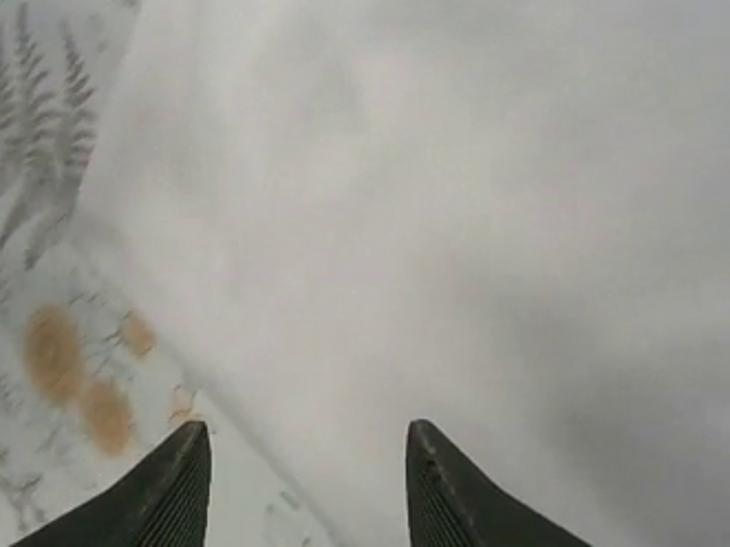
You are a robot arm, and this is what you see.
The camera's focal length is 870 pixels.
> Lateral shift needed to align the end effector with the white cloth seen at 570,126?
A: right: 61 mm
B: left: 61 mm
A
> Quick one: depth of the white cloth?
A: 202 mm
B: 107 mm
A
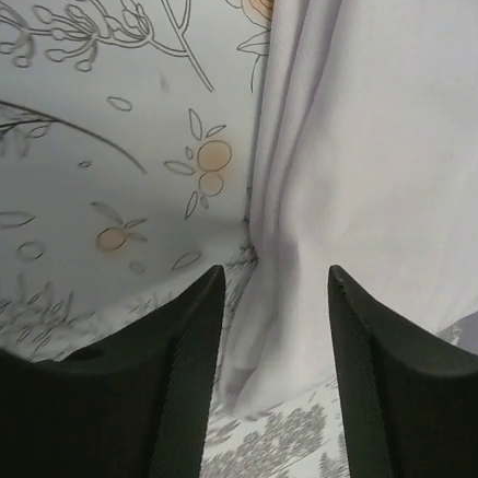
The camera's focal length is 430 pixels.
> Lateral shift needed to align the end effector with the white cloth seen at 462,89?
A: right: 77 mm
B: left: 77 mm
A
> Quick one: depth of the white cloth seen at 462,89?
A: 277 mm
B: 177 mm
B
